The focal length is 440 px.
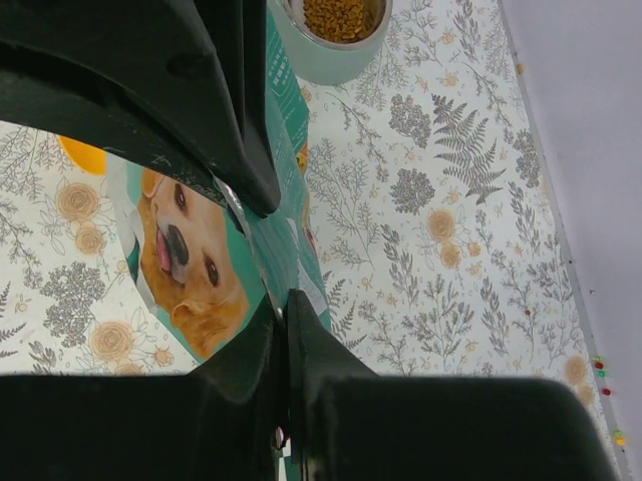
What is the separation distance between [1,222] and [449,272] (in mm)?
511

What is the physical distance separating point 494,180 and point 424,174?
10.6cm

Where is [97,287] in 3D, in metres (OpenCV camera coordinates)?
(-0.230, 0.048, 0.428)

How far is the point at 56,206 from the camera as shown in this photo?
1.374ft

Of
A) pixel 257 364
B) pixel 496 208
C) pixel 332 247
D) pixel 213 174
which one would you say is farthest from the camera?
pixel 496 208

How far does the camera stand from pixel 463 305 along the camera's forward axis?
57.5 centimetres

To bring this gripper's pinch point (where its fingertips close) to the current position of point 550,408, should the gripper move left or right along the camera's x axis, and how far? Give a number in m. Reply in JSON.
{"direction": "right", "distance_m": 0.029}

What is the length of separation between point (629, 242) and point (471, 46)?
1.072ft

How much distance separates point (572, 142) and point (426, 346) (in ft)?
1.118

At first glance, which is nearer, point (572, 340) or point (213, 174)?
point (213, 174)

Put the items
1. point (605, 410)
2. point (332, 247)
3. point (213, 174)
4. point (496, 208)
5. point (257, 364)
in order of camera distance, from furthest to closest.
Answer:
point (605, 410) → point (496, 208) → point (332, 247) → point (213, 174) → point (257, 364)

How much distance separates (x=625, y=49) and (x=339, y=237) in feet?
1.281

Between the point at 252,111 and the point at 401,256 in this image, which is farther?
the point at 401,256

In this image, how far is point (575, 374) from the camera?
0.632 metres

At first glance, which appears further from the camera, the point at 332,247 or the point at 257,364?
the point at 332,247

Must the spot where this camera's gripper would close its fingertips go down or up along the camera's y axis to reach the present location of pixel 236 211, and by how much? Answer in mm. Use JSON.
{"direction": "up", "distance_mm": 29}

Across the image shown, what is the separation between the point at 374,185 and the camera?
54.1cm

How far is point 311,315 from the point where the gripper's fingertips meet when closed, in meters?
0.032

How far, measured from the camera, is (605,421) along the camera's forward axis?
2.142 ft

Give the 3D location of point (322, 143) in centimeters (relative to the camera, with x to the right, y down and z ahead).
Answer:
(0.1, -11.5, 52.1)

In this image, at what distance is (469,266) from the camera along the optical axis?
0.582 meters

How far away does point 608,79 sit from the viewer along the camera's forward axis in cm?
54.7

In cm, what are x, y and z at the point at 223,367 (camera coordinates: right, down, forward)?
(-1.9, 2.4, 8.1)

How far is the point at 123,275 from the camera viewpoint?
43.7 cm

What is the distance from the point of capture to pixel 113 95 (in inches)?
3.19

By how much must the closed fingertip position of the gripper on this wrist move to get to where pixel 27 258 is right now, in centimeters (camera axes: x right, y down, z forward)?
(-27.9, -0.3, 25.9)

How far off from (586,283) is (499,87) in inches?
12.02
